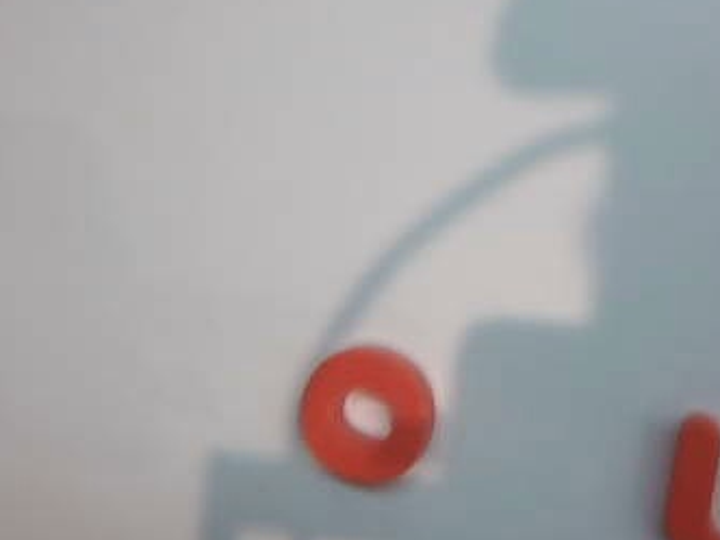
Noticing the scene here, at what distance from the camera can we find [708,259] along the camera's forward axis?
6.46 inches

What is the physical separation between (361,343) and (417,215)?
0.026 metres

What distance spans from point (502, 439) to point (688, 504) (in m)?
0.033

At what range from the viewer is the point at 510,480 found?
17.6cm

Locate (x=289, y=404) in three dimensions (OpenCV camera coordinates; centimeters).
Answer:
(-1.3, 2.6, 19.0)

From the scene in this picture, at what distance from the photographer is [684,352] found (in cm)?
16.6

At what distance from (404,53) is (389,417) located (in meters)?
0.067

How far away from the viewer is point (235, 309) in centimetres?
19.4

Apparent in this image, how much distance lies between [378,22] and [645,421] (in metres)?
0.087

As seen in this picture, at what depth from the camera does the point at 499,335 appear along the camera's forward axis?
17.6 cm

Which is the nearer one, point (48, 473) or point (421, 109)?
point (421, 109)

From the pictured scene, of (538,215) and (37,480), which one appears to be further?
(37,480)

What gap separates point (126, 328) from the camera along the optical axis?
0.202 m

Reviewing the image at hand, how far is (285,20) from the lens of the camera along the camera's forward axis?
0.620 ft

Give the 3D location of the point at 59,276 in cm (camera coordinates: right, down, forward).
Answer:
(-6.2, 0.1, 20.7)

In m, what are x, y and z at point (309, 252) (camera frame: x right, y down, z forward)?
(-0.010, -0.003, 0.188)

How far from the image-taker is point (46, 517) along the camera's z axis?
20.9 cm

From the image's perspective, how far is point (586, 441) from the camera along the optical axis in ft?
0.563

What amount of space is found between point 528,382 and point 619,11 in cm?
6.7

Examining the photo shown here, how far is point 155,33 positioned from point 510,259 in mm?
85
